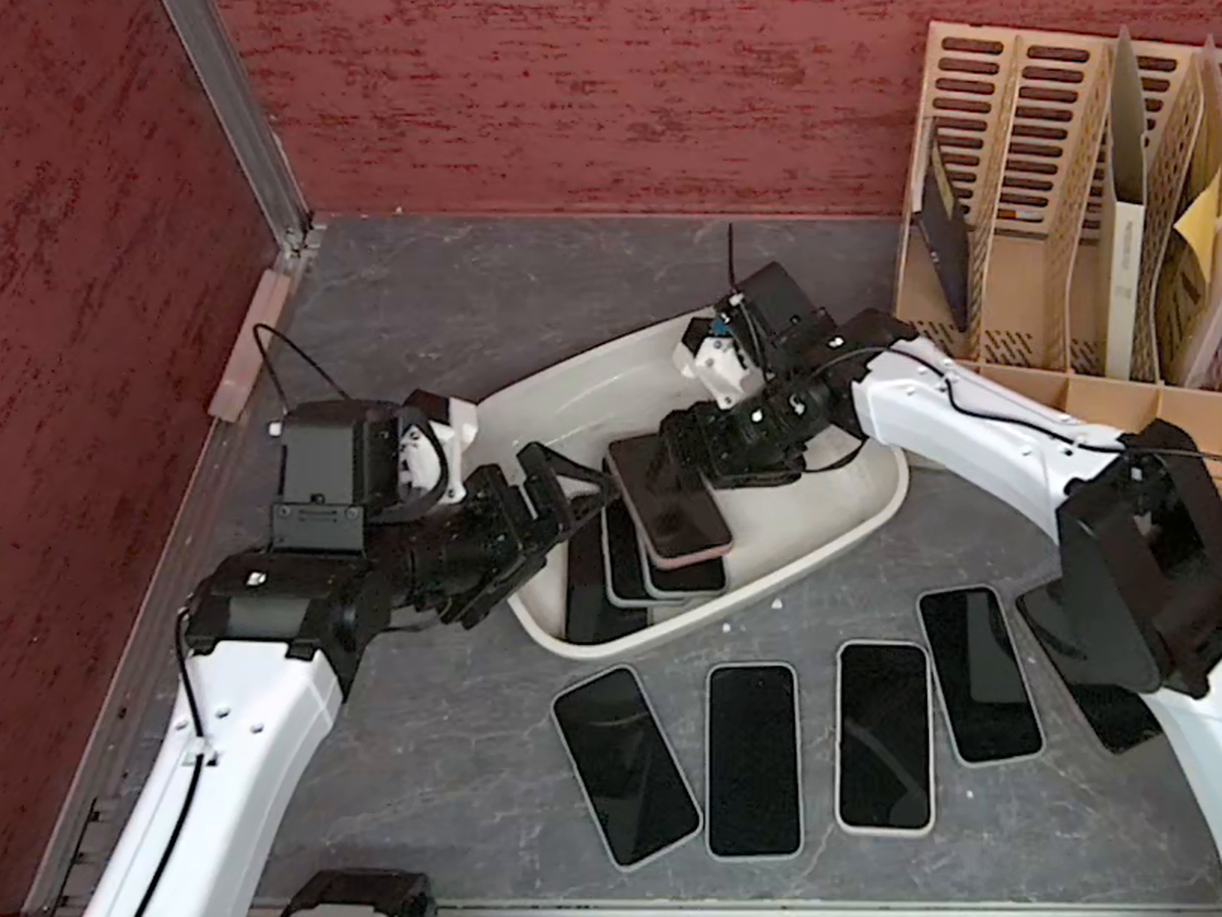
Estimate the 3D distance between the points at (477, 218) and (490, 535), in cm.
62.6
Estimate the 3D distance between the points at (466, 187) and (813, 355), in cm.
65.5
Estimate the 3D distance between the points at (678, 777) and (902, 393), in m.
0.375
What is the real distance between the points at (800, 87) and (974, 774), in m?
0.671
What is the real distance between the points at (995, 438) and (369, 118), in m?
0.822
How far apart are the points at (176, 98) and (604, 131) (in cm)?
41.4
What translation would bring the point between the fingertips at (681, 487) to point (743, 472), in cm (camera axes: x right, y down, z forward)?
5.5, -2.5, -8.6
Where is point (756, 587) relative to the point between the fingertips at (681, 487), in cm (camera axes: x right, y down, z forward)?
6.6, 6.9, -7.2
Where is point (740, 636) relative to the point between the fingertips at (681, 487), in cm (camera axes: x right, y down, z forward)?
5.1, 12.4, -1.8
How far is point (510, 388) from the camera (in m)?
0.989
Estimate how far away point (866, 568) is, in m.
0.967
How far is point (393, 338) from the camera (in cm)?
112.7
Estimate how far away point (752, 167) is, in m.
1.221
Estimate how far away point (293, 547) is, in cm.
59.6
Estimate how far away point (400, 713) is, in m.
0.886
